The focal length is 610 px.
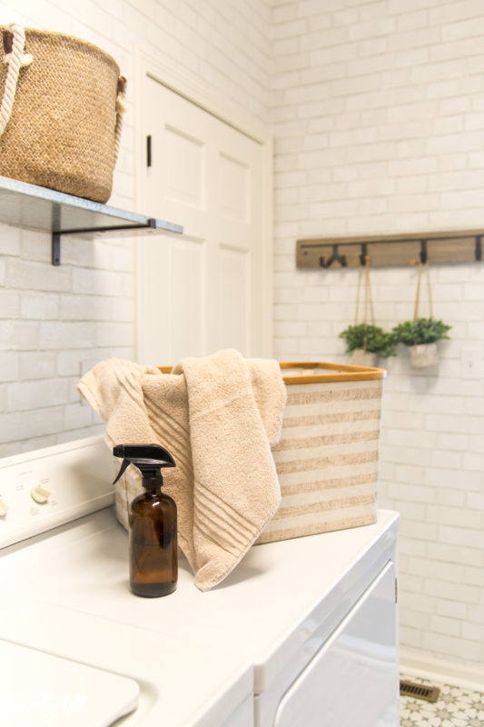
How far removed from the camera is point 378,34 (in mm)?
2621

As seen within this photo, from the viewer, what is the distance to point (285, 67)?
9.21 ft

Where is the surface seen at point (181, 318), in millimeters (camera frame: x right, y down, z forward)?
(-225, -166, 2264)

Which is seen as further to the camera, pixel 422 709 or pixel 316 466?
pixel 422 709

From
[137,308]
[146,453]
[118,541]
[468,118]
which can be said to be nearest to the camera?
[146,453]

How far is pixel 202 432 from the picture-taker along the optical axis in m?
1.03

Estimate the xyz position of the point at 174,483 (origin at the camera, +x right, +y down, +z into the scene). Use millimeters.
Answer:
(-120, 215, 1093)

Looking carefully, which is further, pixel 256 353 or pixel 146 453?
pixel 256 353

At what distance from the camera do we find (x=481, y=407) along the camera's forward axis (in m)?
2.49

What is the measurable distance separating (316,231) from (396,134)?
1.71 feet

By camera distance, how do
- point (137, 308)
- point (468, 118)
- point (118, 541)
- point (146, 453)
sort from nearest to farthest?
1. point (146, 453)
2. point (118, 541)
3. point (137, 308)
4. point (468, 118)

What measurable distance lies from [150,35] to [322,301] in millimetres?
1294

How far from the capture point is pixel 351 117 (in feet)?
8.80

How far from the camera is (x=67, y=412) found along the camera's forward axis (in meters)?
1.74

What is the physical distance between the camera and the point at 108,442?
108cm

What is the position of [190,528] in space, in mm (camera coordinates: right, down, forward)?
(-92, 292, 1084)

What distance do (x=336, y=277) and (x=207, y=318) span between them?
0.68 metres

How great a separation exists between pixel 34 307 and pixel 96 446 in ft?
1.59

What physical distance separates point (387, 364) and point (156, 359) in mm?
1088

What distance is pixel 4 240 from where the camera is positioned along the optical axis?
1527mm

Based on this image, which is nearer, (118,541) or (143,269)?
(118,541)

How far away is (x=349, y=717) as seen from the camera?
1.10 m

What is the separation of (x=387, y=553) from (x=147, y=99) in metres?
1.61
